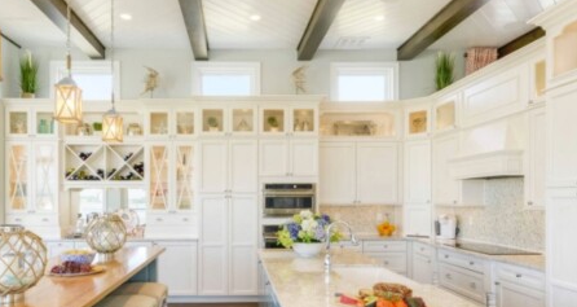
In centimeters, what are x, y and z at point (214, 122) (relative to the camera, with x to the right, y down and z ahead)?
(-104, -41, 560)

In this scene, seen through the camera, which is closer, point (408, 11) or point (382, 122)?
point (408, 11)

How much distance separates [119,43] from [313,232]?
159 inches

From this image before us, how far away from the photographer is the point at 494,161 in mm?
4444

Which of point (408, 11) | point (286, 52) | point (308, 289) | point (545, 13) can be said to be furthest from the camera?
point (286, 52)

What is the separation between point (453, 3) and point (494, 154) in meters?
1.63

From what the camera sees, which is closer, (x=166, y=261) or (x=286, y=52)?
(x=166, y=261)

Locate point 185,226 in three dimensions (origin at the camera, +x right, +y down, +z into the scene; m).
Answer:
(-1.44, 1.00, 5.48)

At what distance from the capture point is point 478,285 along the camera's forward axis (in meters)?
4.08

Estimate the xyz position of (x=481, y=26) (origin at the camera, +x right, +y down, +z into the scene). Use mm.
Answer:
(2148, -1406, 5287)

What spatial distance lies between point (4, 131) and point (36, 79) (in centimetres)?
87

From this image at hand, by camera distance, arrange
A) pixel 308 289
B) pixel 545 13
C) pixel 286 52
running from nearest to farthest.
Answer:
pixel 308 289
pixel 545 13
pixel 286 52

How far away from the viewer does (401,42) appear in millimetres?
6020

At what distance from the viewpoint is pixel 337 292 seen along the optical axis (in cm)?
225

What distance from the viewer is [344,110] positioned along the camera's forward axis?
6053 millimetres

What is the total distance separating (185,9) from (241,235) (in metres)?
2.79

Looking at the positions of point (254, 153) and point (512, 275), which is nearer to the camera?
point (512, 275)

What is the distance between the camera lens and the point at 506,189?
15.8ft

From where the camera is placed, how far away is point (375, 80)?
20.9 feet

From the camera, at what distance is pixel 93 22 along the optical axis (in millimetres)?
4856

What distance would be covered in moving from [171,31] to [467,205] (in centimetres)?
418

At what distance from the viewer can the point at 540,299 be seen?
3.31m

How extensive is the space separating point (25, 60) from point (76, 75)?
2.23 ft
